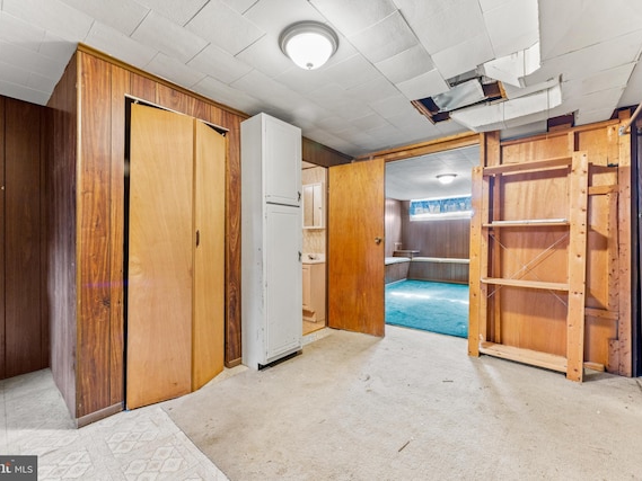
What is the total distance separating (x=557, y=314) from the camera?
9.09 feet

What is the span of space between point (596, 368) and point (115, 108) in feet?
14.4

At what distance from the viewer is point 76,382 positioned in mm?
1814

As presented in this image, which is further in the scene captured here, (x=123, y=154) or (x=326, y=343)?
(x=326, y=343)

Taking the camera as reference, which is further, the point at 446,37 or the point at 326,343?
the point at 326,343

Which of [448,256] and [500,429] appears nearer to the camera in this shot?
[500,429]

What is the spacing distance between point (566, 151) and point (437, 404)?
2592mm

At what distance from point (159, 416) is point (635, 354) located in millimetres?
3778

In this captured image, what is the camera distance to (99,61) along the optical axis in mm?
1917

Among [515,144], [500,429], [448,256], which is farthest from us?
[448,256]

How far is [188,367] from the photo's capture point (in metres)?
2.25

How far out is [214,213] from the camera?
8.30ft

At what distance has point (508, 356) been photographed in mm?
2747

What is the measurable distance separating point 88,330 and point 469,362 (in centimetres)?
311

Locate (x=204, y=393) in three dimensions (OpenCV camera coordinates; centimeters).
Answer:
(-89, 117, 223)

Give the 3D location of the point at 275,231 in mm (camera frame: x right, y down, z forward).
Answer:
(-427, -85, 2751)

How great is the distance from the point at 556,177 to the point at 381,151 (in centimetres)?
190

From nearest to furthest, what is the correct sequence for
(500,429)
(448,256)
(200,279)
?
(500,429) → (200,279) → (448,256)

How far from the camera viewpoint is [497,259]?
3.09 metres

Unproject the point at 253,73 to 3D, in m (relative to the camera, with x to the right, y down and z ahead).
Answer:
(-0.50, -1.23, 2.15)

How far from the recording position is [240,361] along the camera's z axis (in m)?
2.78

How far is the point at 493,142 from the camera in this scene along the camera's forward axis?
9.99ft

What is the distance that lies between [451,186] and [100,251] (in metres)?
6.86
